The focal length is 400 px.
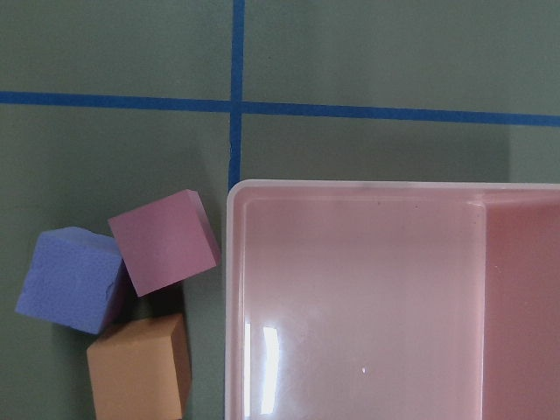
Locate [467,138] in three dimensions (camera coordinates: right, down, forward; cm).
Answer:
(17.2, -6.4, 37.0)

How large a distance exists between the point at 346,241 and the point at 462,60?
0.644 feet

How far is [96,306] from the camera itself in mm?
288

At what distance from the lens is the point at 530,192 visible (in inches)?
11.25

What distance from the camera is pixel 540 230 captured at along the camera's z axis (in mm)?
311

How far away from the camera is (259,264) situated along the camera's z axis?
354mm

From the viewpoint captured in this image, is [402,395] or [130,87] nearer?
[130,87]

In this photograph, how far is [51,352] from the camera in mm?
340

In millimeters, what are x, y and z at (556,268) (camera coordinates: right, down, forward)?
(204, 44, 297)

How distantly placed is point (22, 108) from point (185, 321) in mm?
225

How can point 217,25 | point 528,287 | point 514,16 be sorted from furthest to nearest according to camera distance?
1. point 514,16
2. point 217,25
3. point 528,287

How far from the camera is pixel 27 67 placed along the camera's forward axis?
334 mm

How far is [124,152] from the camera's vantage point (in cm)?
34.3

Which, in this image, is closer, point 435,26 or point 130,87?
point 130,87

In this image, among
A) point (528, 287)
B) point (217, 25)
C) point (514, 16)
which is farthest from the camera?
point (514, 16)

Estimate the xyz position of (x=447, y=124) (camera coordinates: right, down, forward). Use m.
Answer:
(0.153, -0.077, 0.368)

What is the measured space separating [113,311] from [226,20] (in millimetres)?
259

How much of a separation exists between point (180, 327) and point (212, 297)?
3.6 centimetres

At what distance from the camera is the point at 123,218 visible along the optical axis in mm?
289

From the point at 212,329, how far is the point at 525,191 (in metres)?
0.269

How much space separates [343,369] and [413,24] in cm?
31.7

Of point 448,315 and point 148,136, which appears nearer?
point 148,136

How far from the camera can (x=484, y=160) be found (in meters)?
0.372
